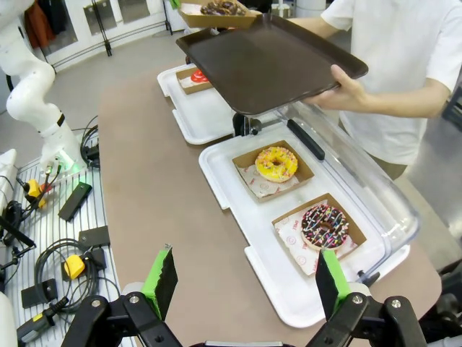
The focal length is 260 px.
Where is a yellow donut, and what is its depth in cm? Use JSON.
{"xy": [276, 163], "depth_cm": 59.2}
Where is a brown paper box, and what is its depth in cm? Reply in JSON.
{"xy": [244, 160], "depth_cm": 60.8}
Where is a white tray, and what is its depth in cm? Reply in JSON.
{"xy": [291, 290], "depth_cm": 42.9}
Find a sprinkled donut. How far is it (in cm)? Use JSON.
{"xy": [325, 225], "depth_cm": 46.4}
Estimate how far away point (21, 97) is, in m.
0.549
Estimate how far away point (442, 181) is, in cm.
155.4
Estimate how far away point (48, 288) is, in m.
0.572
